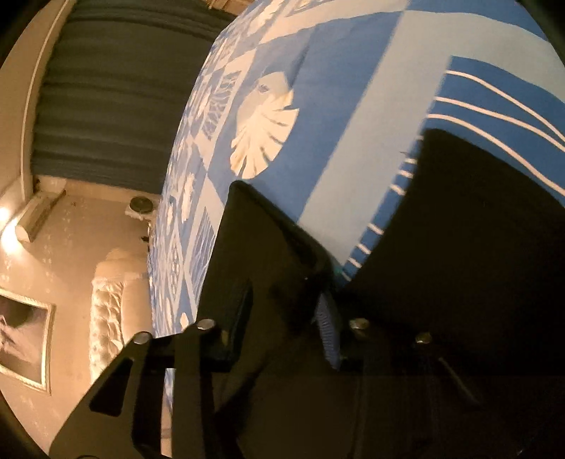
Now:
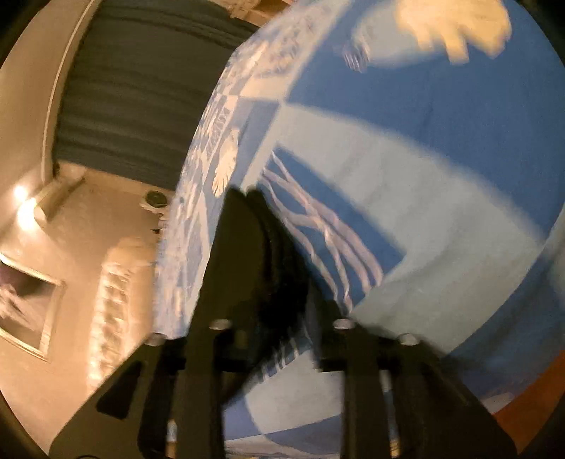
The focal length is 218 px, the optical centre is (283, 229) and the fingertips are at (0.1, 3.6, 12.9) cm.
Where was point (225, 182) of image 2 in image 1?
[270, 145]
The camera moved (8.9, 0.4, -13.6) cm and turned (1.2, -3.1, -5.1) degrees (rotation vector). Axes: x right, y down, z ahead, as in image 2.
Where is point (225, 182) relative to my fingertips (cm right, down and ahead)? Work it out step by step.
Same point in image 1: (270, 145)
Lens distortion: small
Corrected for the turn = (270, 145) rotated by (-1.2, 3.1, 5.1) degrees = (289, 150)
Disparity in x = 289 - 225 = 64 px
Pixels from centre = 289 - 283 = 6 px
Depth = (focal length * move right - pixels from centre * move ahead) / disparity = (218 * 8.9 - 6 * (-13.6)) / 64 = (1940.2 - (-81.6)) / 64 = 2021.8 / 64 = 31.6 cm
Right of the camera ~ -8.8 cm
Down from the camera ~ -7.2 cm
Offset = (right, down, depth) - fingertips = (-8.8, -7.2, 31.6) - (0.1, 3.6, 12.9) = (-8.9, -10.8, 18.7) cm
Would closing now pinch that exact spot? no
